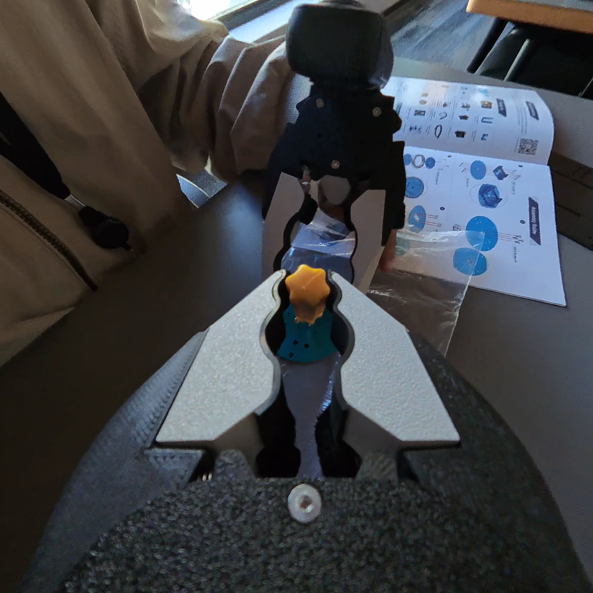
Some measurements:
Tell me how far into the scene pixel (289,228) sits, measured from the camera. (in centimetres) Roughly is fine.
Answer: 24 centimeters
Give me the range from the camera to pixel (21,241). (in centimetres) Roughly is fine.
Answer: 25 centimeters
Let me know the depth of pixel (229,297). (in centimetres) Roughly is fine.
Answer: 28 centimeters
